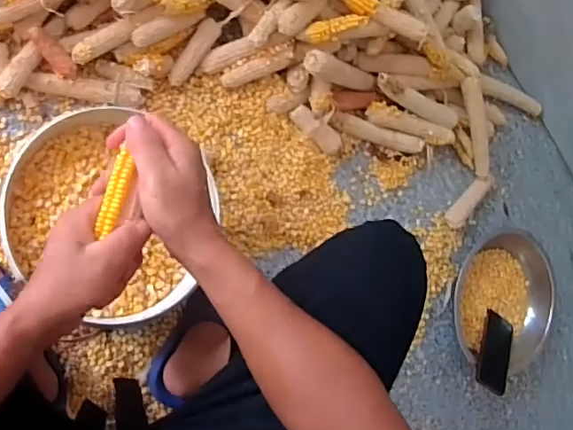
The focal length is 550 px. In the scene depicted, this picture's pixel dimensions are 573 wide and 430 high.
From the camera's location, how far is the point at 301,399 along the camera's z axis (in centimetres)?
40.9

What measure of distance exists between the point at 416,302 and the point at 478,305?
636mm

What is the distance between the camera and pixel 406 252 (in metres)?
0.499

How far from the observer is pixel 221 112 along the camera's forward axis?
903mm

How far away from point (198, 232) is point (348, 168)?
0.602m

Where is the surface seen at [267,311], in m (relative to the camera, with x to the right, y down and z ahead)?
(-0.014, 0.075, 0.424)

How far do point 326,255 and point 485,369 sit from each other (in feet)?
2.084

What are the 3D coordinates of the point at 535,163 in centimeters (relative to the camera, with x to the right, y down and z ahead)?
(60.8, -11.7, 121.3)

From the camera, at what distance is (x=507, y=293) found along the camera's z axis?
1.084 metres

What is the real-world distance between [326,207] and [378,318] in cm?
48.3

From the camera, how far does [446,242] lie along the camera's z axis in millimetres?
1061

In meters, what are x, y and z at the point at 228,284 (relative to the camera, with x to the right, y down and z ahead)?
(-0.045, 0.055, 0.430)

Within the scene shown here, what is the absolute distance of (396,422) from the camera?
0.388 metres

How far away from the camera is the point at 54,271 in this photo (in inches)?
15.07

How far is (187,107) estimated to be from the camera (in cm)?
88.4

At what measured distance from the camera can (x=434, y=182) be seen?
1065 millimetres
